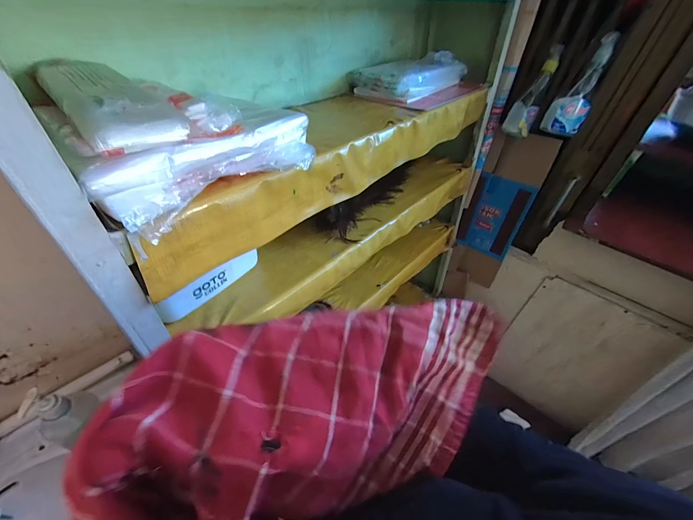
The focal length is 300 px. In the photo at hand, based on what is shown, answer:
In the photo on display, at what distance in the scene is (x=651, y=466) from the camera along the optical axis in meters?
1.080

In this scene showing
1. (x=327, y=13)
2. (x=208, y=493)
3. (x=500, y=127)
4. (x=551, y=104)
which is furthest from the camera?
(x=500, y=127)

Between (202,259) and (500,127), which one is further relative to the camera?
(500,127)

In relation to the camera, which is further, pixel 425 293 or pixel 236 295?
pixel 425 293

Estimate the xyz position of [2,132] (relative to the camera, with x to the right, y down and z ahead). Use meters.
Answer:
(-0.222, -0.082, 0.196)

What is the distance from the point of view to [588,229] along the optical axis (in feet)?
2.769

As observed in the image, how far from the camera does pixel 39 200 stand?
0.223 m

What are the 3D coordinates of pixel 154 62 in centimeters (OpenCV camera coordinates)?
(-25.9, -26.6, 40.8)

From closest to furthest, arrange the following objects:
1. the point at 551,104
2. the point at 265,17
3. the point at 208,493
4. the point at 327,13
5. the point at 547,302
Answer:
1. the point at 208,493
2. the point at 265,17
3. the point at 327,13
4. the point at 551,104
5. the point at 547,302

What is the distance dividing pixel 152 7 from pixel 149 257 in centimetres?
32.6

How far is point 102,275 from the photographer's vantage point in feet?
0.906

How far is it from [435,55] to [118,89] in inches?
26.50

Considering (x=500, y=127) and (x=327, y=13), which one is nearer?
(x=327, y=13)

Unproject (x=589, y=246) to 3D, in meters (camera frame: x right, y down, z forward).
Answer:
(0.684, -0.039, 0.854)

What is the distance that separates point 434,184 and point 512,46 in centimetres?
37.2

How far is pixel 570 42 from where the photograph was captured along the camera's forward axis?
751 mm

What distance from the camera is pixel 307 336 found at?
10.84 inches

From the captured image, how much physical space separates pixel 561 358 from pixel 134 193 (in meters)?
1.348

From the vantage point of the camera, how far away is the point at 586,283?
0.923 metres

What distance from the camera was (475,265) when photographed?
1111mm

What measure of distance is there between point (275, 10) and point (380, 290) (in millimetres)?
607

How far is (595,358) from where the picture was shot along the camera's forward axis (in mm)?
1011

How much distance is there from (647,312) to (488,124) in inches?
27.42
